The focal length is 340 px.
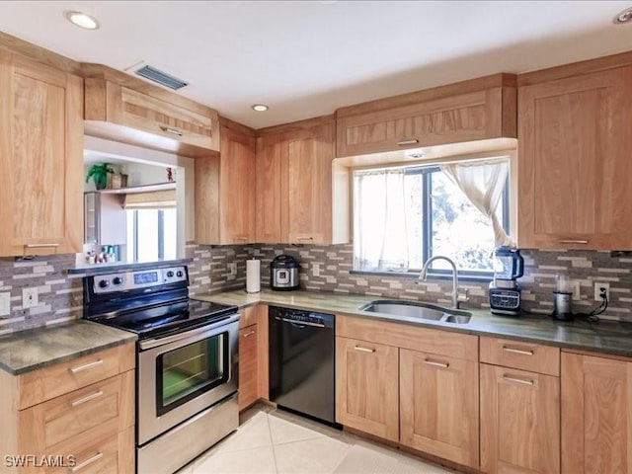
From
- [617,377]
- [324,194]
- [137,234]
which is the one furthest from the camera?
[137,234]

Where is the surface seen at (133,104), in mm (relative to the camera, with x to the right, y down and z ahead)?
(-1102, -804, 2041)

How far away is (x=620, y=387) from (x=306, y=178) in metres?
2.30

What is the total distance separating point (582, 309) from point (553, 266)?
0.30 metres

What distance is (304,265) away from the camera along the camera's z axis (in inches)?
126

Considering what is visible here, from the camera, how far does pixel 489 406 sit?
1.87m

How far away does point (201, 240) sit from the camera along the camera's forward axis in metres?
2.88

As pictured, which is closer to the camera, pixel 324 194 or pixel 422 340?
pixel 422 340

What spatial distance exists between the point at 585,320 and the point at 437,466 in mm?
1265

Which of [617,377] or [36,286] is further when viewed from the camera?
[36,286]

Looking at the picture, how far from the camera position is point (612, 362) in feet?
5.22

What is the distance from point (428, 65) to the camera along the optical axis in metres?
1.91

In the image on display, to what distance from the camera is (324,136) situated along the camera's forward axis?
107 inches

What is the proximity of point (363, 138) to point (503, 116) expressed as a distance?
35.4 inches

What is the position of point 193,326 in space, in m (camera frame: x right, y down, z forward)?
(-0.76, 0.56, 2.10)

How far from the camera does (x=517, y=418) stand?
1.80 meters

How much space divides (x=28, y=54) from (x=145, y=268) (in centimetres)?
139

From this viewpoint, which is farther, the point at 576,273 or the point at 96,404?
the point at 576,273

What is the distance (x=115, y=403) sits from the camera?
5.71 ft

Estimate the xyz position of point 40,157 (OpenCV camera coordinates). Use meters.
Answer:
(-1.42, -0.41, 1.74)

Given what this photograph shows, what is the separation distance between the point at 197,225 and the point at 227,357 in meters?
1.17

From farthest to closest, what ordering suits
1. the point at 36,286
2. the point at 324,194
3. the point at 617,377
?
1. the point at 324,194
2. the point at 36,286
3. the point at 617,377

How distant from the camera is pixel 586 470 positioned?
166cm
